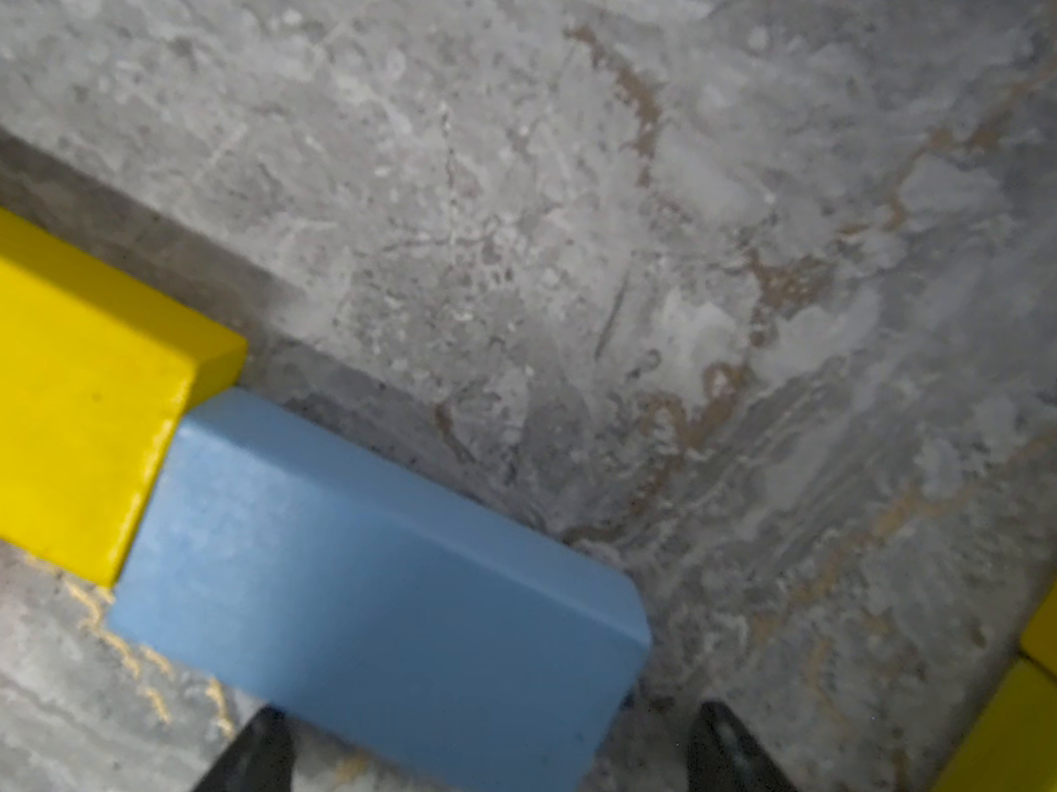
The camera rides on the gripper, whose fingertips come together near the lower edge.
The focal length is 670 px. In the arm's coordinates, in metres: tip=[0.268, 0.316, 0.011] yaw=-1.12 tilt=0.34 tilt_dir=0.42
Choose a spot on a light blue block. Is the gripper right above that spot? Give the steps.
Light blue block: pixel (388, 609)
Going straight down, the gripper lands at: (500, 747)
Error right in the image ≈ -0.013 m
Error up in the image ≈ 0.025 m
Image right, in the arm's axes = (cos(yaw), sin(yaw)) = (cos(-1.12), sin(-1.12)) = (0.436, -0.900)
Image up, in the arm's axes = (-sin(yaw), cos(yaw)) = (0.900, 0.436)
Move = error right × image right + error up × image up = -0.013 × (0.436, -0.900) + 0.025 × (0.900, 0.436) = (0.017, 0.023) m
Goal = tip + move = (0.268, 0.316) + (0.017, 0.023) = (0.285, 0.339) m
Length of the move = √(0.017² + 0.023²) = 0.029 m
Lined up (within 0.02 m)? 0.029 ≥ 0.02, so no
